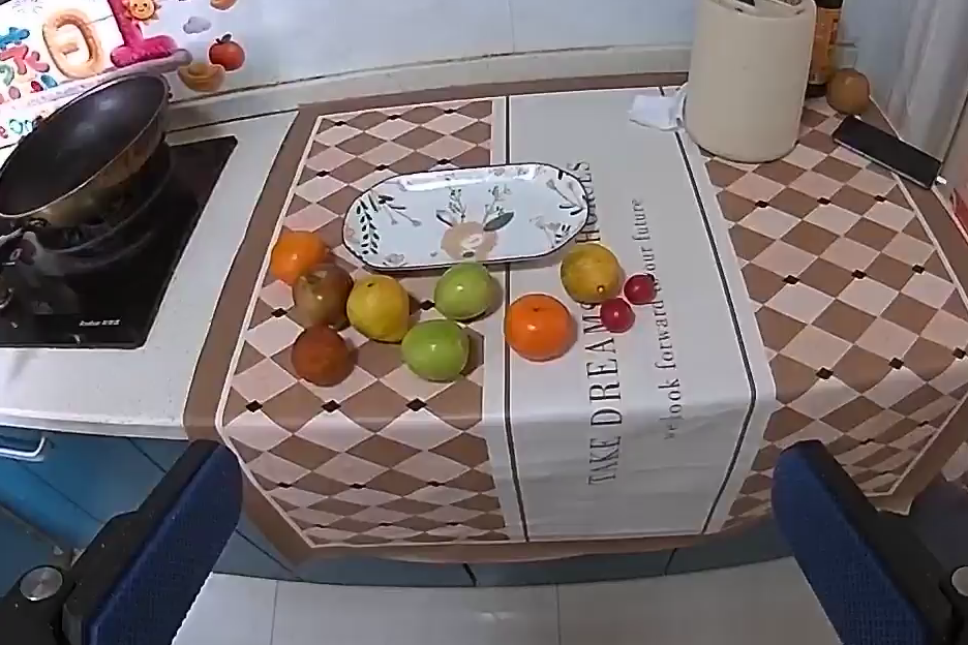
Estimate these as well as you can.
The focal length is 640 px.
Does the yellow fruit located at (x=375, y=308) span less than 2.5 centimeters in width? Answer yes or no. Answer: no
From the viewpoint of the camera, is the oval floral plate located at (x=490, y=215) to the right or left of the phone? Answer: left
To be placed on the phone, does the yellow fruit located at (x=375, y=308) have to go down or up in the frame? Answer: up
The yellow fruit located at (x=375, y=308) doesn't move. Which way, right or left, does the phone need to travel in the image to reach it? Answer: left
